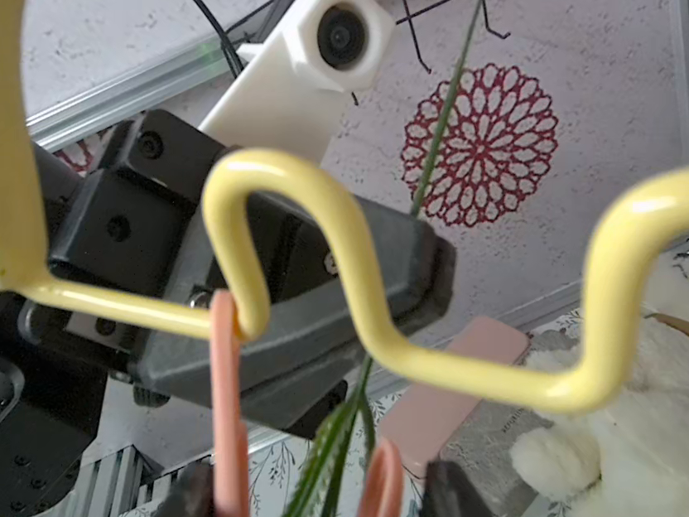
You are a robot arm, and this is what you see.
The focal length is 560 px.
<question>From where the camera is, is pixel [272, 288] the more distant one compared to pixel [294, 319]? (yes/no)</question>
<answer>yes</answer>
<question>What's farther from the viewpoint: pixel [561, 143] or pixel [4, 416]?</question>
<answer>pixel [561, 143]</answer>
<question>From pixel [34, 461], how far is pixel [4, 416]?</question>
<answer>2.3 cm</answer>
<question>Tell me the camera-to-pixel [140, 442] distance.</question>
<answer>69.8 cm</answer>
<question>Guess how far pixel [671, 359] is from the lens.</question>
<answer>40.5 cm</answer>
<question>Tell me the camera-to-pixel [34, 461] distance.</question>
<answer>22.4 cm</answer>
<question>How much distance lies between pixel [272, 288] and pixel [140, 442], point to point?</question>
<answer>61.7 cm</answer>
